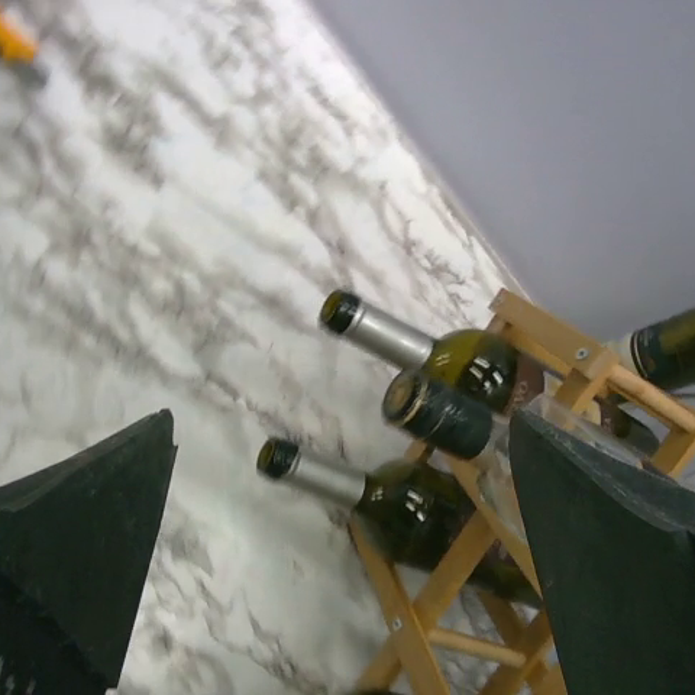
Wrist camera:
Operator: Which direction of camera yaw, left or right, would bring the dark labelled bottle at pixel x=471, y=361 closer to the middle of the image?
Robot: Right.
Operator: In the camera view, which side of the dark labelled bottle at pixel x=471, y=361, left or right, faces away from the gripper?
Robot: Right.
